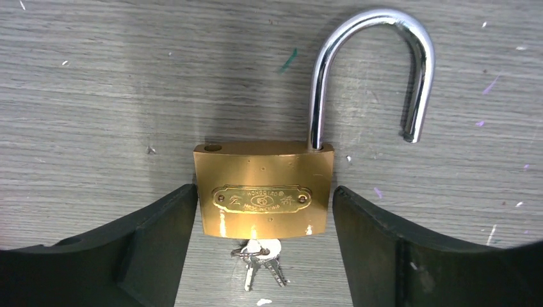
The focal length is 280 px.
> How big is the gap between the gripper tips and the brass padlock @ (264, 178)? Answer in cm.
The fingertips are 2.0 cm from the brass padlock @ (264, 178).
